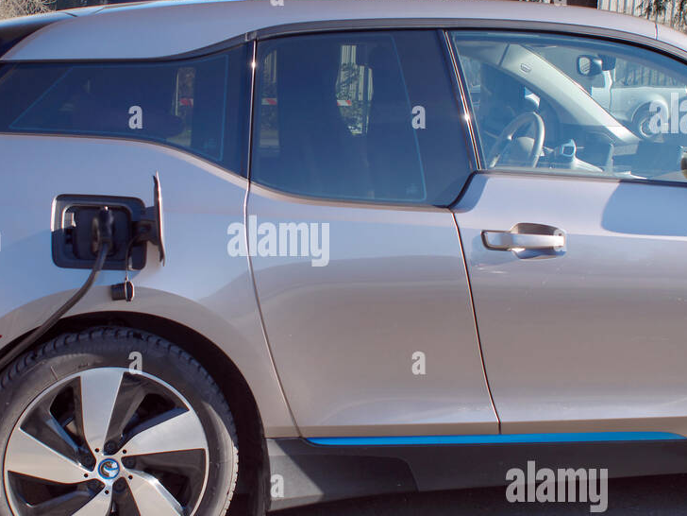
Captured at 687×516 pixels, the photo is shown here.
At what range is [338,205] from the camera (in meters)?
3.28

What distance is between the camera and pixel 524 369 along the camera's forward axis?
339cm

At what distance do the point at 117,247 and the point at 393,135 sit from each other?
97cm

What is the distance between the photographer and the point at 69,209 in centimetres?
309

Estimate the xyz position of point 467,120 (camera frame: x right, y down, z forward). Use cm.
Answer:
(41, -45, 347)

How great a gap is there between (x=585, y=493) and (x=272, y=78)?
1.87 m

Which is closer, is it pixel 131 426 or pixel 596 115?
pixel 131 426

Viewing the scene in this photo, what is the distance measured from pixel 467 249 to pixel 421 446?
64 centimetres

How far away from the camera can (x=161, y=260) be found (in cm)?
309

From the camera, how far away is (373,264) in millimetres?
3231

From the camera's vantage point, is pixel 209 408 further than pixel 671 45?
No

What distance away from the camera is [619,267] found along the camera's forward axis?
3.40 m

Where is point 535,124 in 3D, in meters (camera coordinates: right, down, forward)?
(0.66, -0.46, 3.64)

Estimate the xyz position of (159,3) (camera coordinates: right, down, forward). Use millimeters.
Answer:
(-625, -865, 3529)

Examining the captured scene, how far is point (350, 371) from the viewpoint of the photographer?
3.26m

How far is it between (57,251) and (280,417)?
85 cm

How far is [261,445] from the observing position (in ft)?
10.7

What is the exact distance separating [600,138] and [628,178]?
7.6 inches

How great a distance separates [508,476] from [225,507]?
3.09 feet

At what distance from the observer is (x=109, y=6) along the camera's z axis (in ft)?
12.0
